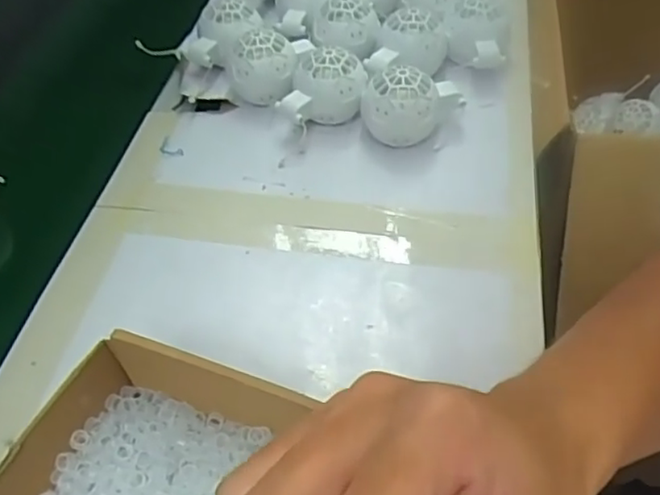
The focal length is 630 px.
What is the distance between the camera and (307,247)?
1.500 feet

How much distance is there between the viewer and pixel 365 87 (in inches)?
20.73

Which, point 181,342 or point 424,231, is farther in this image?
point 424,231

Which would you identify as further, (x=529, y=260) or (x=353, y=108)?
(x=353, y=108)

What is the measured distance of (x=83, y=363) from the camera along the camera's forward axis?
1.084 feet

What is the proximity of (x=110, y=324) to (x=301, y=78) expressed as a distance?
0.246m

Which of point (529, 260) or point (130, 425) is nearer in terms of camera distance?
point (130, 425)

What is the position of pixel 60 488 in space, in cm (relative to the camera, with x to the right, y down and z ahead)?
(-13.5, 12.0, 31.9)

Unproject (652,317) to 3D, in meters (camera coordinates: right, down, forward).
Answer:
(0.156, 0.034, 0.306)

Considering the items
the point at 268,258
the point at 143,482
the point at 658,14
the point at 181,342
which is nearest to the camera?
the point at 143,482

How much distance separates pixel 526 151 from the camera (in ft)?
1.793

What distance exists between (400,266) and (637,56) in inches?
23.37

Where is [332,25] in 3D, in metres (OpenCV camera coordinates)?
(0.002, -0.201, 0.574)

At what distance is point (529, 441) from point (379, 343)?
8.78 inches

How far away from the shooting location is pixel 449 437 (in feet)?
0.546

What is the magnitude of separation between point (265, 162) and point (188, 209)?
77 mm

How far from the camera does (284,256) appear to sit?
1.488 feet

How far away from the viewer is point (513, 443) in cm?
18.1

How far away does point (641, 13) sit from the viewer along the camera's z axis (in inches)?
31.41

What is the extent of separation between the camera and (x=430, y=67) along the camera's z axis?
0.572 metres

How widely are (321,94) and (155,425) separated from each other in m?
0.294

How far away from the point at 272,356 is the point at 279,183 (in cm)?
15.6

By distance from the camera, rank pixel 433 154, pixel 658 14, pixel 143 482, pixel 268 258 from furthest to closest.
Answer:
pixel 658 14
pixel 433 154
pixel 268 258
pixel 143 482
